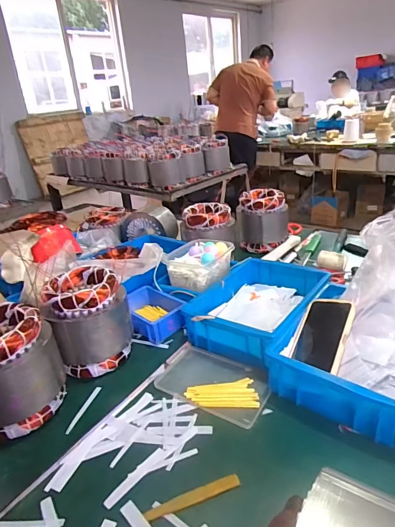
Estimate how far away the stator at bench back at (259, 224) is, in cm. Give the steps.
Edge pixels: (262, 188), (262, 253)
Actual span ≈ 20.0 cm
Span in the image = 253 - 188 = 65 px
Focal length ≈ 370 px
Distance = focal length * actual span / span in the image = 370 * 20.0 / 65 = 113.8 cm
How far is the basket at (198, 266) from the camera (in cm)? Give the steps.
Edge pixels: (162, 260), (231, 260)
Actual span ≈ 16.0 cm
Span in the image = 231 - 162 = 69 px
Distance = focal length * actual span / span in the image = 370 * 16.0 / 69 = 85.8 cm
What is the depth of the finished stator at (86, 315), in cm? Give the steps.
Edge pixels: (69, 270), (112, 371)
Actual span ≈ 20.6 cm
Span in the image = sqrt((112 - 69)^2 + (371 - 270)^2) = 110 px
Distance = focal length * actual span / span in the image = 370 * 20.6 / 110 = 69.3 cm
